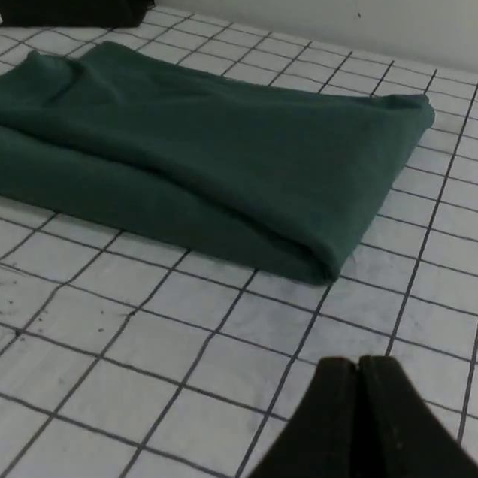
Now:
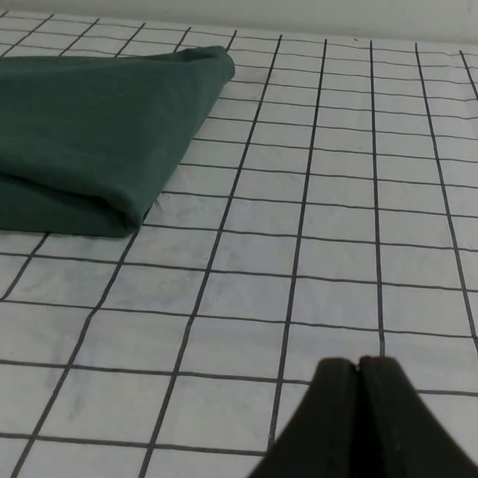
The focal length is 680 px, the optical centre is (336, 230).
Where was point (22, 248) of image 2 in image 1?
[235, 280]
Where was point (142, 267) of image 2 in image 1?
[334, 322]
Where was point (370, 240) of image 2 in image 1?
out of view
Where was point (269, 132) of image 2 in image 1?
[459, 191]
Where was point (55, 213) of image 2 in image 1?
[267, 254]
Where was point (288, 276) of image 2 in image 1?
[467, 360]
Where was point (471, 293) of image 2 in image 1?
out of view
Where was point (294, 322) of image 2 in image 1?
[470, 414]
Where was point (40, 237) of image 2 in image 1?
[250, 272]
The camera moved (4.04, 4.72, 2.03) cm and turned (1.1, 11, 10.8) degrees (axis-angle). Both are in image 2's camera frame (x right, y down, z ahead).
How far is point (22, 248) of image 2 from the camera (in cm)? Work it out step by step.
Same point in image 1: (235, 280)
Lens distortion: small
Corrected for the turn = (235, 280) rotated by (-1.1, -11, -10.8) degrees = (110, 327)
Parallax in x = 110 - 22 = 88 px
Pixels from centre = 110 - 336 = -226 px
Depth = (focal length * move right - pixels from centre * move ahead) / parallax = (680 * 4.04 - (-226) * 2.03) / 88 = (2747.2 - (-458.78)) / 88 = 3205.98 / 88 = 36.4 cm
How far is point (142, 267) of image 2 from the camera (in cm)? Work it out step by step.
Same point in image 1: (334, 322)
Lens distortion: small
Corrected for the turn = (334, 322) rotated by (-1.1, -11, -10.8) degrees = (221, 348)
Parallax in y = 348 - 267 = 81 px
Pixels from centre = 348 - 230 = 118 px
Depth = (focal length * move down - pixels from centre * move ahead) / parallax = (680 * 4.72 - 118 * 2.03) / 81 = (3209.6 - 239.54) / 81 = 2970.06 / 81 = 36.7 cm
